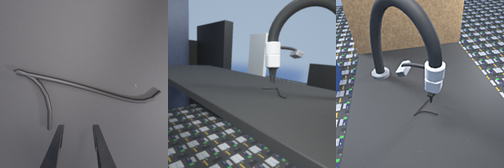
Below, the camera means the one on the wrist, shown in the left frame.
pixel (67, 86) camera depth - 17.4 cm
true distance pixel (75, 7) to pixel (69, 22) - 1.5 cm
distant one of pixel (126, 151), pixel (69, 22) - Pixel (126, 151)
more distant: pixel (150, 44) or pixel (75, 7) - Pixel (150, 44)
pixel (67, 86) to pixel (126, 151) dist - 15.8 cm
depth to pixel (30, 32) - 14.5 cm
